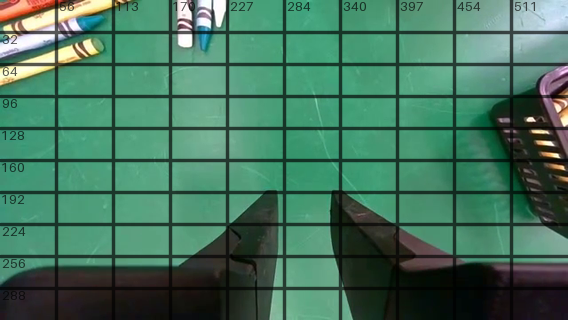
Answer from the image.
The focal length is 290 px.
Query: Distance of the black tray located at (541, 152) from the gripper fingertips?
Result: 139 millimeters
